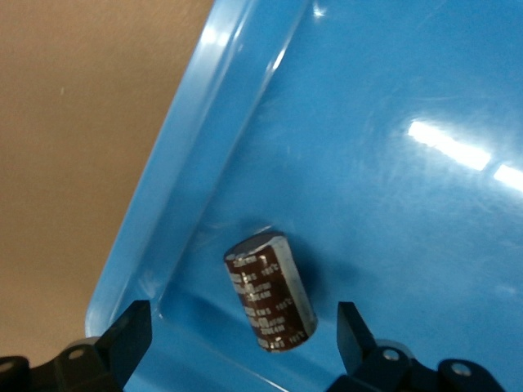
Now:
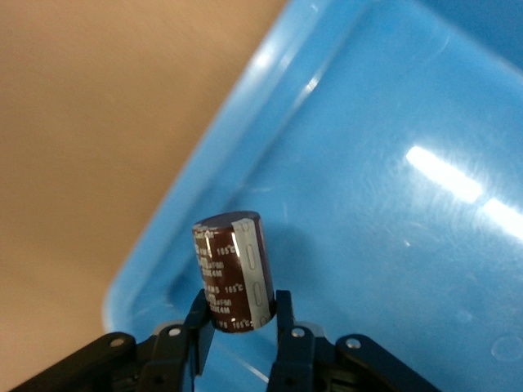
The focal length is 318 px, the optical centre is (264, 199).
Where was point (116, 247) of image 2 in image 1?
[96, 262]
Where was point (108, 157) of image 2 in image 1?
[72, 160]
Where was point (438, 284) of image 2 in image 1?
[469, 257]
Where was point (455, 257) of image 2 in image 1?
[486, 222]
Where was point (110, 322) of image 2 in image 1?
hidden
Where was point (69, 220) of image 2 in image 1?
[41, 238]
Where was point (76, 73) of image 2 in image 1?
[21, 70]
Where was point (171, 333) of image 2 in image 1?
on the gripper
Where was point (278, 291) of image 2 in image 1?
on the gripper
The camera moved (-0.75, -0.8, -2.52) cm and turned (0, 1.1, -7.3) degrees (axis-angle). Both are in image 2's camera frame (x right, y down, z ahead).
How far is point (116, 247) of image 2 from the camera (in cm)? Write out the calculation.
Match in image 1: (96, 262)
Lens distortion: small
Without the rotation = (96, 262) rotated by (0, -1.1, 7.3) degrees = (81, 240)
Parallax in x = 81 - 116 = -35 px
Pixels from centre = 81 - 264 = -183 px
Depth = (focal length × move right - pixels from centre × move ahead) / parallax = (318 × (-0.75) - (-183) × (-2.52)) / (-35) = (-238.5 - 461.16) / (-35) = -699.66 / (-35) = 20.0 cm
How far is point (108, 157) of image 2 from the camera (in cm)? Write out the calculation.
Match in image 1: (72, 160)
Lens distortion: small
Without the rotation = (72, 160) rotated by (0, -1.1, 7.3) degrees = (70, 135)
Parallax in x = 70 - 108 = -38 px
Pixels from centre = 70 - 264 = -194 px
Depth = (focal length × move right - pixels from centre × move ahead) / parallax = (318 × (-0.75) - (-194) × (-2.52)) / (-38) = (-238.5 - 488.88) / (-38) = -727.38 / (-38) = 19.1 cm
